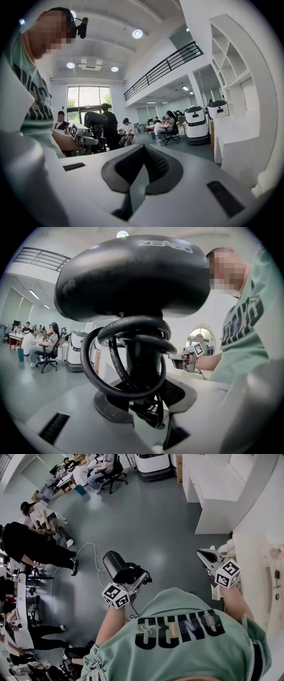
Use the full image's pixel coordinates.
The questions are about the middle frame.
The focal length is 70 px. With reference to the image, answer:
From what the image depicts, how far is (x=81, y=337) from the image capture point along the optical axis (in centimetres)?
137.5

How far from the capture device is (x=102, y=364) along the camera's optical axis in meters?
1.348

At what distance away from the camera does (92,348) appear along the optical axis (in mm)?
1802

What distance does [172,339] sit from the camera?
3.616 feet

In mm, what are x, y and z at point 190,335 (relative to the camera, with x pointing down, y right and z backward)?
(-65, 756, -926)

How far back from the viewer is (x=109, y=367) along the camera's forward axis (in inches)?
44.94

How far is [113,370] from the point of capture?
105.2cm

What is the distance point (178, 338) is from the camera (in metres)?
1.048

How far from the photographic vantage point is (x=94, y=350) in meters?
1.749

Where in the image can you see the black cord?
[128, 360]

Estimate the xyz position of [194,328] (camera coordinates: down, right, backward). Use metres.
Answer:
(-0.185, 0.829, -0.897)
